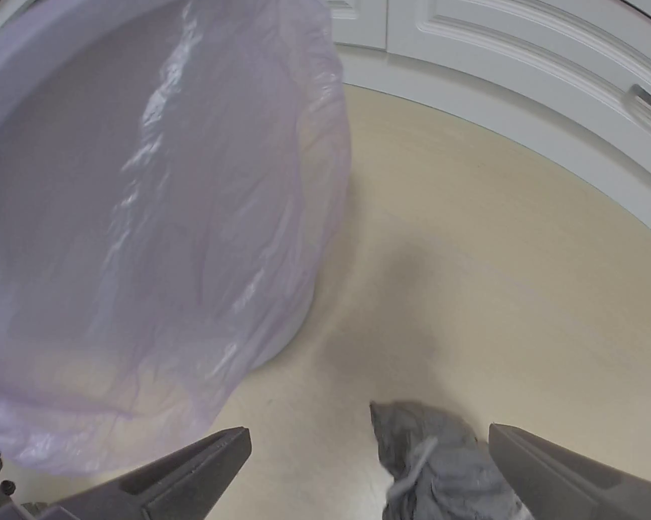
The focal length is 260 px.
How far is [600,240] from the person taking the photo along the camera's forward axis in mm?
232

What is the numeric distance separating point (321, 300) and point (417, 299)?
94 millimetres

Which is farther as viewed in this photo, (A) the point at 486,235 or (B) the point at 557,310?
(A) the point at 486,235

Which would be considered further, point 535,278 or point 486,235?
point 486,235

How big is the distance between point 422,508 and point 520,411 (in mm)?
158

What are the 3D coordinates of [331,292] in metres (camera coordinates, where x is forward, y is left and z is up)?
(0.258, -0.005, -0.032)

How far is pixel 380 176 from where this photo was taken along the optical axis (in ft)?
1.084

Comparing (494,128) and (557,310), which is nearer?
(557,310)

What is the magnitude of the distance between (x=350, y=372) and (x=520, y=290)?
194 mm

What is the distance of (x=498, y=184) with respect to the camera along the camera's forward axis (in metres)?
0.297

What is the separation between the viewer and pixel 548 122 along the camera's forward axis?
0.273 metres

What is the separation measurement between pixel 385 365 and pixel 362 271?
9.8cm

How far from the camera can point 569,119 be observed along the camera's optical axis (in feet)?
0.807

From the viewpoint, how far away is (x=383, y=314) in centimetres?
23.7

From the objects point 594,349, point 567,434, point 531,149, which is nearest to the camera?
point 567,434

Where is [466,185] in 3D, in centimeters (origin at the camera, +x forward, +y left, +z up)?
(30.2, -17.7, 10.1)

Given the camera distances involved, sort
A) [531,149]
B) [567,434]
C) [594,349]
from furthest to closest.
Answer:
[531,149]
[594,349]
[567,434]

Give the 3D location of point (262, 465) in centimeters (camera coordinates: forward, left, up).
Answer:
(18.2, 6.1, -17.3)

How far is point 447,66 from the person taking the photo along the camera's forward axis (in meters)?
0.319

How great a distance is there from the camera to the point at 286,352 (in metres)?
0.234

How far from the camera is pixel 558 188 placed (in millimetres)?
283

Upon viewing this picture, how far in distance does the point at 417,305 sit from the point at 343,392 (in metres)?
0.108

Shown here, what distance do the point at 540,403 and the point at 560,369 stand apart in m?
0.042
